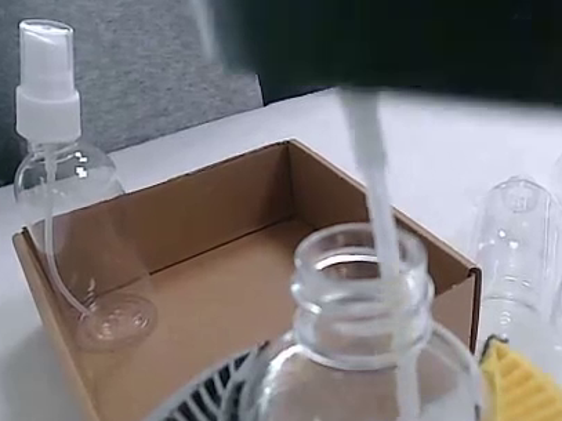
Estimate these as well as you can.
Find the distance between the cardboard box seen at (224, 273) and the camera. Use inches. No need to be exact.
13 inches

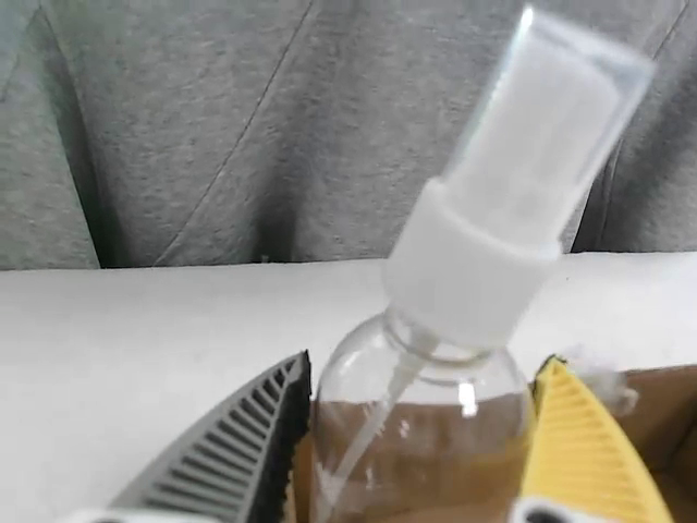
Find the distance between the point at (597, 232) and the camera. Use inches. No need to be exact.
15 inches

